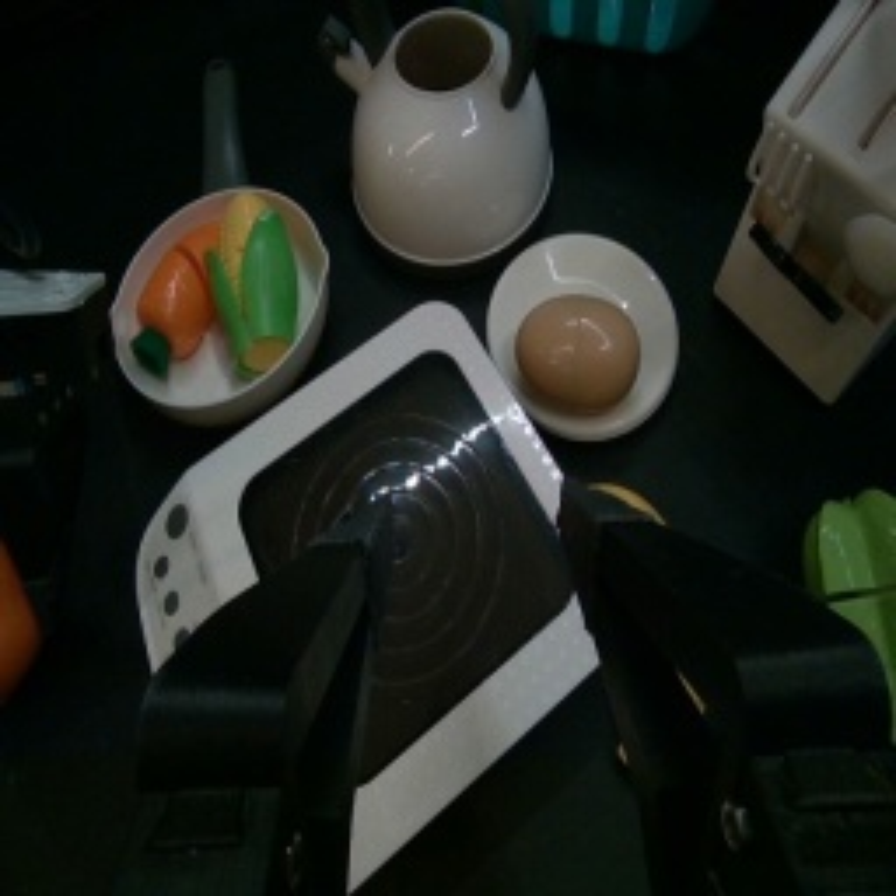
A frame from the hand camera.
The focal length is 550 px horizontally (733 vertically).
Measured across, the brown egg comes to 5.2 centimeters.
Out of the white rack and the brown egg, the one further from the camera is the brown egg.
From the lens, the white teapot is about 25.9 centimeters away.
